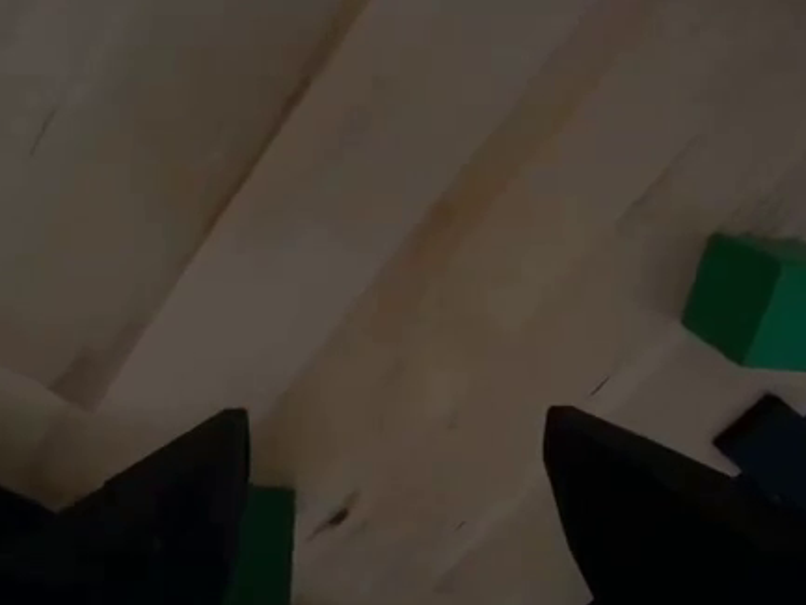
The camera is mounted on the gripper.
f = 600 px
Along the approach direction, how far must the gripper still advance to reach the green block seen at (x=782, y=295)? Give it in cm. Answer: Estimated 5.0 centimeters.
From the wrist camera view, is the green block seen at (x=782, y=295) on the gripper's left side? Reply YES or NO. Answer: NO
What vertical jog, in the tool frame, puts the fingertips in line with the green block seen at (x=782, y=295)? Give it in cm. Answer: Target offset 1.1 centimeters up.
